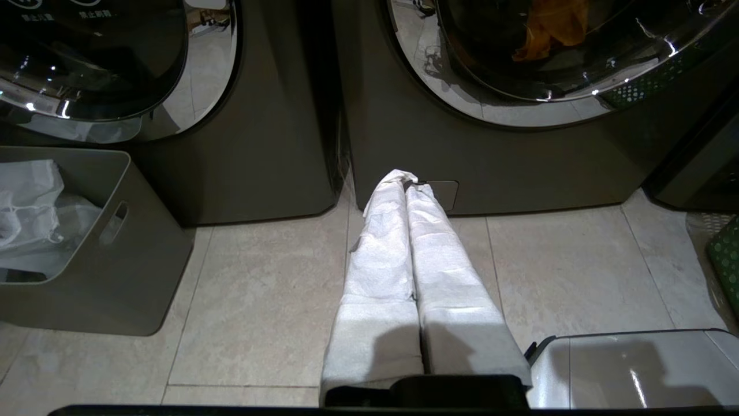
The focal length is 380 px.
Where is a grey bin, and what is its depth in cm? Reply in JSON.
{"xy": [108, 295], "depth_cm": 64.8}
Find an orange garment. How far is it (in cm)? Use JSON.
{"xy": [545, 26], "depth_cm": 65.7}
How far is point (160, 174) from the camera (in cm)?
78.2
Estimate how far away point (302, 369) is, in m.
0.751
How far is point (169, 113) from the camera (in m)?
0.647
